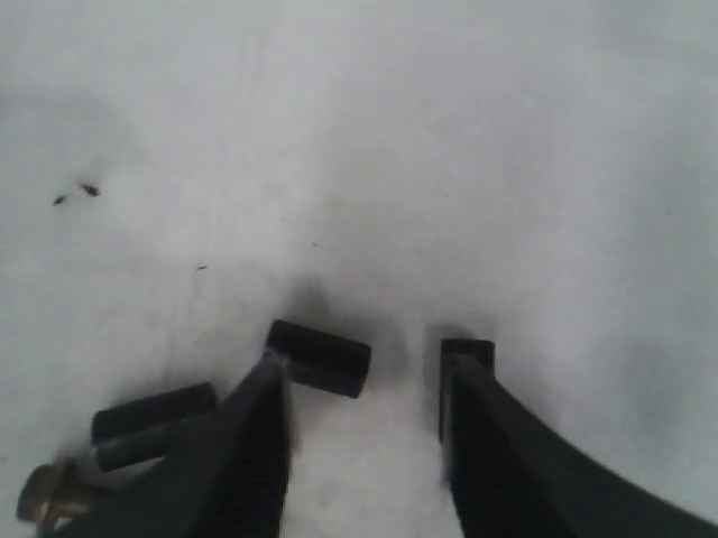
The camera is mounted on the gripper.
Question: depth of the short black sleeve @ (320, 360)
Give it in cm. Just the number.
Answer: 17.4

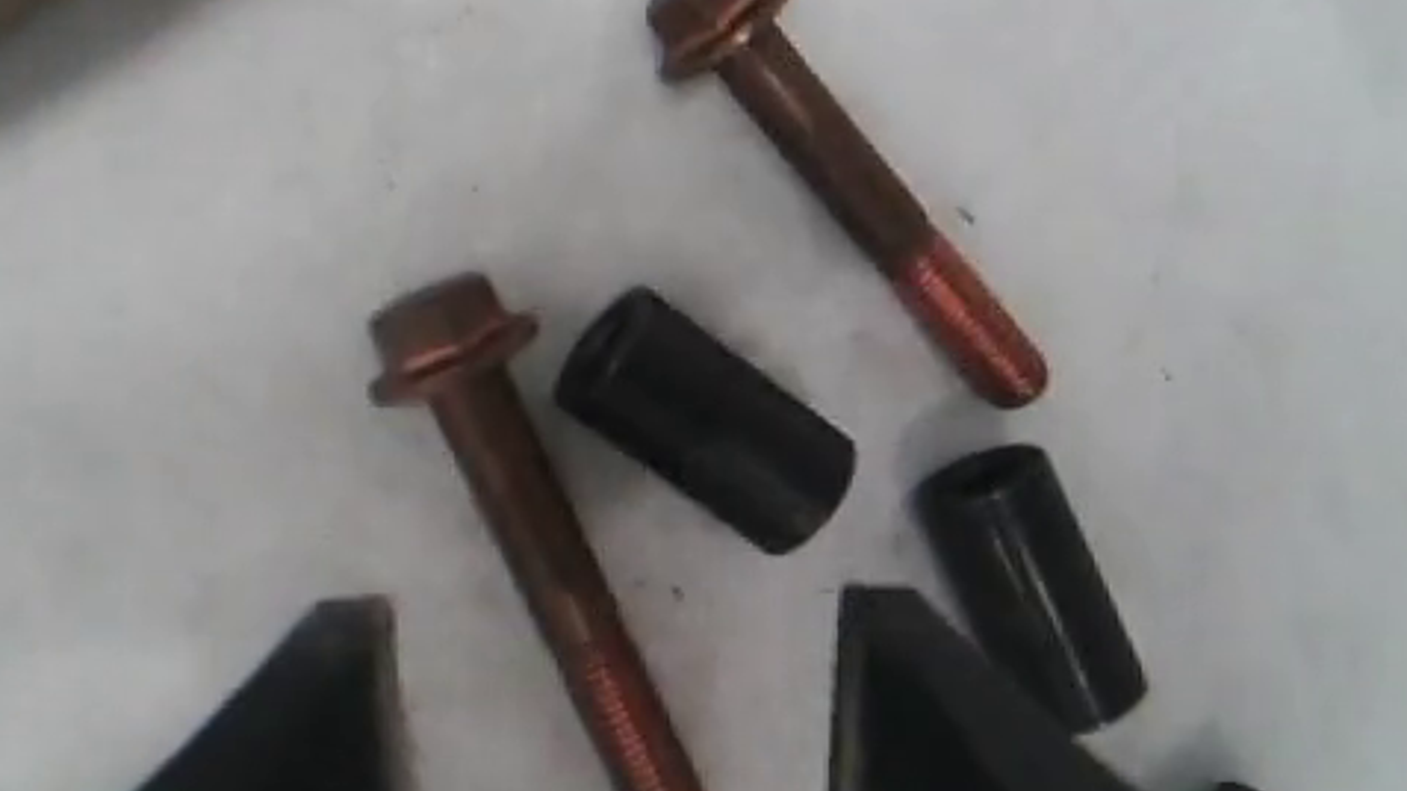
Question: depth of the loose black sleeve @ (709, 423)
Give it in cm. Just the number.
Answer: 17.0

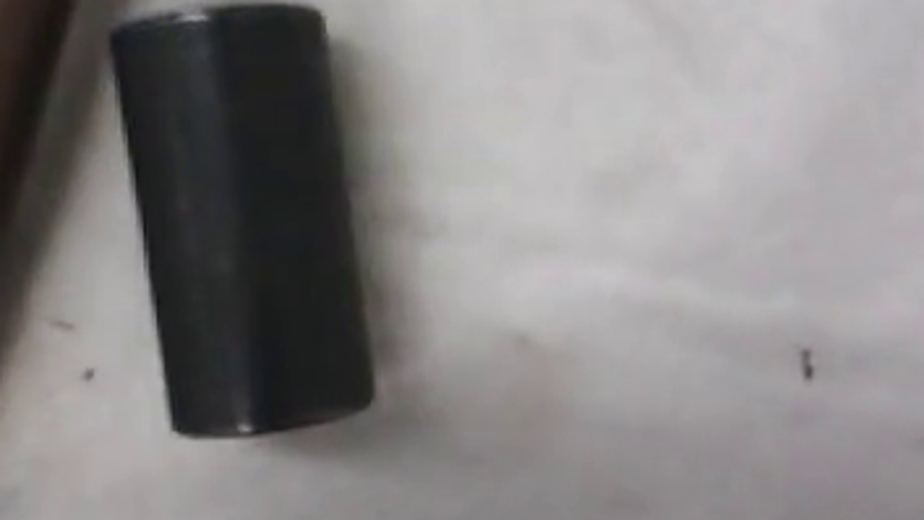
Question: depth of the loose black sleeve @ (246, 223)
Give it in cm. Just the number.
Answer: 10.0

